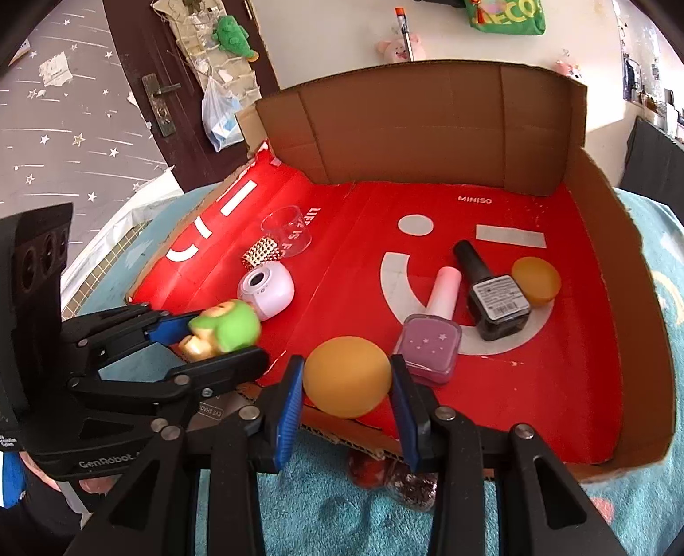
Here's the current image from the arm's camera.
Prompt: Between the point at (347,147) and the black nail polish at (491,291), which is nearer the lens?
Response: The black nail polish at (491,291)

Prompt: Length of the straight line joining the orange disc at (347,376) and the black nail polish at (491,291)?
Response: 4.1 inches

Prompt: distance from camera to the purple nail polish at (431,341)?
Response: 5.4 inches

